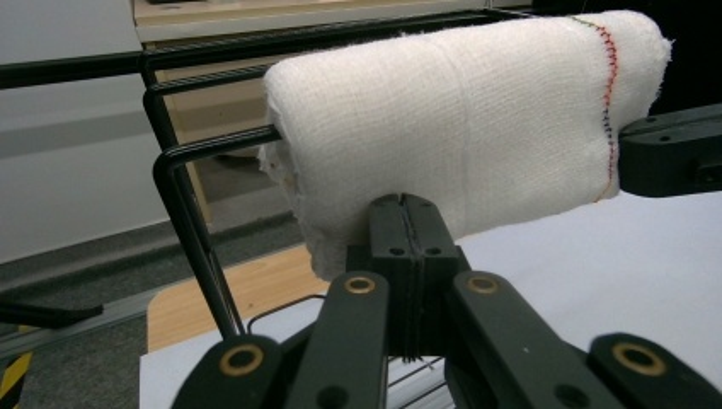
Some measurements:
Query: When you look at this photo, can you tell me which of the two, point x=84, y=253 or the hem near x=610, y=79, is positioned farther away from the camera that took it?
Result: point x=84, y=253
